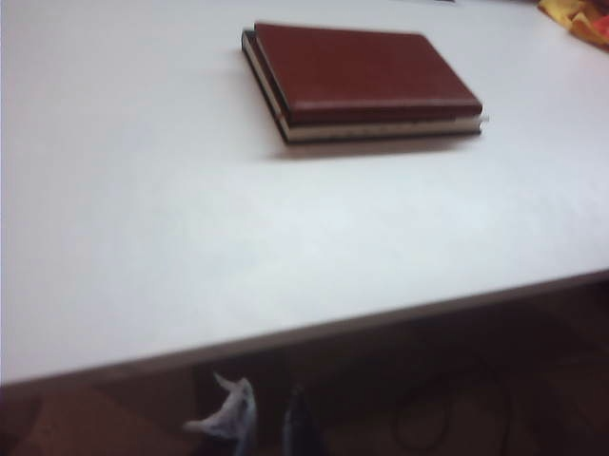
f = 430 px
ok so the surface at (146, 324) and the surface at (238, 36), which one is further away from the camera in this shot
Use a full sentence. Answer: Between the surface at (238, 36) and the surface at (146, 324), the one that lies farther from the camera is the surface at (238, 36).
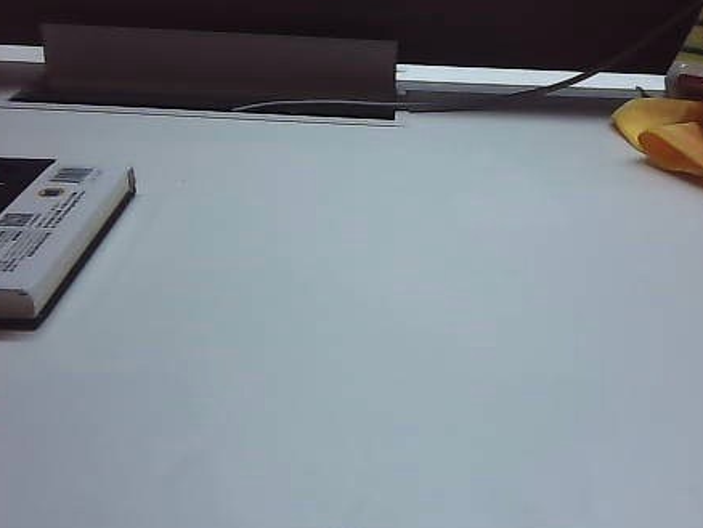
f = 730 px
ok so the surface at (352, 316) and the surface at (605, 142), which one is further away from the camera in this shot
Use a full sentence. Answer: Between the surface at (605, 142) and the surface at (352, 316), the one that lies farther from the camera is the surface at (605, 142).
